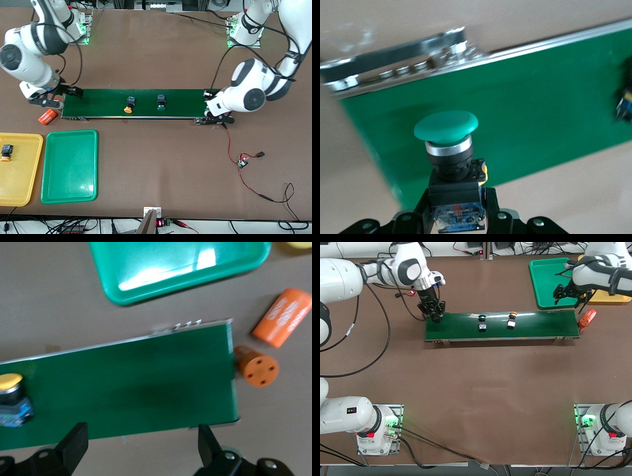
Operator: Out of the spot at [608, 129] and the green-capped button at [446, 126], which one is the farther away?
(A) the spot at [608, 129]
(B) the green-capped button at [446, 126]
Robot: A
Operator: How far is the spot at [328, 16] from where the picture was taken?
(A) 4 in
(B) 8 in
(C) 15 in
Robot: B
Operator: Give the depth of the spot at [394, 195] relative to the camera.
(A) 9 in
(B) 24 in
(C) 15 in
(D) 40 in
Robot: A
Operator: Quick one: depth of the spot at [371, 229]?
(A) 4 in
(B) 26 in
(C) 14 in
(D) 8 in
Robot: A
Operator: between the spot at [427, 66] and the spot at [419, 167] which is further from camera
(A) the spot at [419, 167]
(B) the spot at [427, 66]
Robot: A
Operator: Let me know the depth of the spot at [397, 133].
(A) 16 in
(B) 11 in
(C) 24 in
(D) 8 in
Robot: D
Operator: Give an estimate of the distance between the spot at [419, 167] and the spot at [427, 66].
(A) 2 in
(B) 4 in
(C) 9 in
(D) 1 in
Robot: B
Operator: What distance separates the green-capped button at [446, 126] from the spot at [397, 133]?
(A) 5 in
(B) 2 in
(C) 3 in
(D) 7 in
Robot: C
